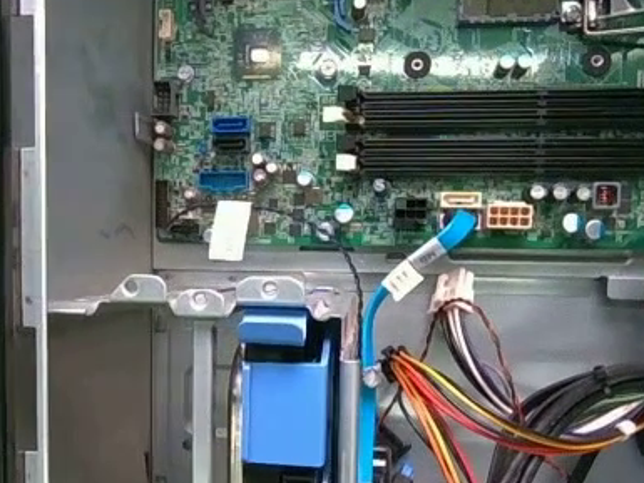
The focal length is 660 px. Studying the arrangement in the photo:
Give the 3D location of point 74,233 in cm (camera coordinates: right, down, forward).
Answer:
(-9.0, -0.3, 23.4)

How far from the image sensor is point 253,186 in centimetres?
30.7

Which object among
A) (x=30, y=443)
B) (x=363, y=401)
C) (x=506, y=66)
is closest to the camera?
(x=30, y=443)

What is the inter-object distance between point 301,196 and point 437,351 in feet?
0.314

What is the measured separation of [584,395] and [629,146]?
10.9 centimetres

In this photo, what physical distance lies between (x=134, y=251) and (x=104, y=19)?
0.098 metres

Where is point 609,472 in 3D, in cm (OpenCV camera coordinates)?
(13.3, 10.7, 30.8)

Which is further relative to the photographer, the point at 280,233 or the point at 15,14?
the point at 280,233

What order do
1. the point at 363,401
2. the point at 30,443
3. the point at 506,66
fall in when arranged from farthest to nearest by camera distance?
the point at 506,66
the point at 363,401
the point at 30,443

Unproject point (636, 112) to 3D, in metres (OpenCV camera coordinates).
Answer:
(0.130, -0.053, 0.292)

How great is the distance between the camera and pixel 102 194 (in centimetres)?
25.9

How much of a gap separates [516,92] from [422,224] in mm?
68

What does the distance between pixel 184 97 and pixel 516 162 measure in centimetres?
15.1

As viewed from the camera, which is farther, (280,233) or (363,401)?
(280,233)

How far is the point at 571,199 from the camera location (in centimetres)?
29.5

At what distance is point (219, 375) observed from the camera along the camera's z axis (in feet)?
0.574

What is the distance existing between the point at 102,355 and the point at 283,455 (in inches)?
4.72

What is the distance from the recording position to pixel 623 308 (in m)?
0.306

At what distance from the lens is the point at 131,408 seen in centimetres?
28.8

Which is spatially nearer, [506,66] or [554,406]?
[554,406]

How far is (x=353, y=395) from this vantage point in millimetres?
174

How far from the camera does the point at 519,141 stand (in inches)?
11.67

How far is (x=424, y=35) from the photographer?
30.5 centimetres
